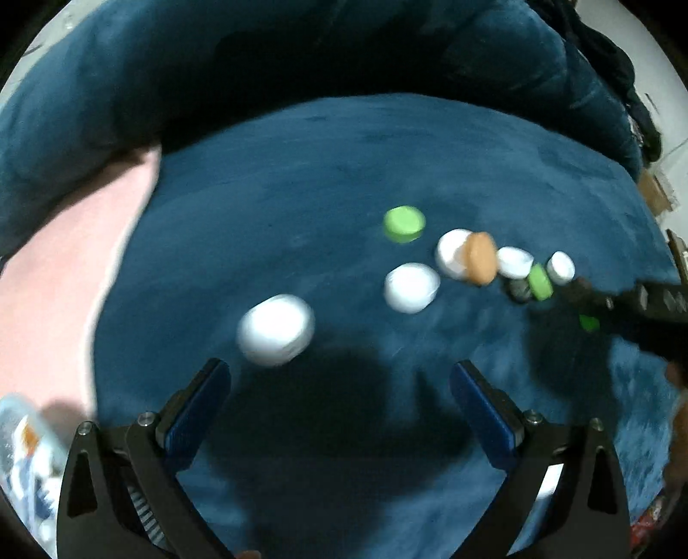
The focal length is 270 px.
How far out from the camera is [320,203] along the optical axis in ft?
0.739

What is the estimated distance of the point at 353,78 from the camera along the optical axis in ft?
0.910

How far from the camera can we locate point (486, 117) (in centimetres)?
31.1

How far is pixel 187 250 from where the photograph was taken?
0.203 meters

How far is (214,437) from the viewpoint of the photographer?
13.8cm

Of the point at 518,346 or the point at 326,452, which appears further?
the point at 518,346

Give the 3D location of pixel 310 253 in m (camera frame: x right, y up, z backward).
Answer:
(-0.025, 0.025, -0.202)

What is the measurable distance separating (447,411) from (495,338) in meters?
0.067

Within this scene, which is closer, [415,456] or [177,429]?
[177,429]

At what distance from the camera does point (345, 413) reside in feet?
0.491

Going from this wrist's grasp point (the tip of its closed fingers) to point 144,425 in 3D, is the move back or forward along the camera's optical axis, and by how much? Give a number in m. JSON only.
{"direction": "back", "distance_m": 0.074}

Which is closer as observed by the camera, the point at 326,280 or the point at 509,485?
the point at 509,485

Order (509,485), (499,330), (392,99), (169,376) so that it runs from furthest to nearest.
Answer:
1. (392,99)
2. (499,330)
3. (169,376)
4. (509,485)

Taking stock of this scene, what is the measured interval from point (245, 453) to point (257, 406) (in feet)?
0.111

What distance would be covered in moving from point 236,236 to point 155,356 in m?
0.119

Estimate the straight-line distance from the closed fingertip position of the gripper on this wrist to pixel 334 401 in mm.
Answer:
43

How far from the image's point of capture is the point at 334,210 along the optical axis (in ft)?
0.727

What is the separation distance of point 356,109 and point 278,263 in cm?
24.6

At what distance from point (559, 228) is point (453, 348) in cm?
21.5

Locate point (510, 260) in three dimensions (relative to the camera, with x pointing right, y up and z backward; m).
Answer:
(0.138, 0.022, -0.187)

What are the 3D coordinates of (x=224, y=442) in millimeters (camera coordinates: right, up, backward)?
(-77, -101, -137)

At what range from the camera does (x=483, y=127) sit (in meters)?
0.296

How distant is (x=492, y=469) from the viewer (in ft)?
0.420

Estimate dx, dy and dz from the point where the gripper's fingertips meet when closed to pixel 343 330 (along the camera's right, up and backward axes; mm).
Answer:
(0, 6, -43)

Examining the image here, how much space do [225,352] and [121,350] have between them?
0.103 metres

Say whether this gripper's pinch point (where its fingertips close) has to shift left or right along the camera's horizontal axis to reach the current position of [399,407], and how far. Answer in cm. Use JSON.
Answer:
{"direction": "right", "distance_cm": 3.5}

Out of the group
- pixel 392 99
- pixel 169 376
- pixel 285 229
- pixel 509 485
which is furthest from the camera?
pixel 392 99
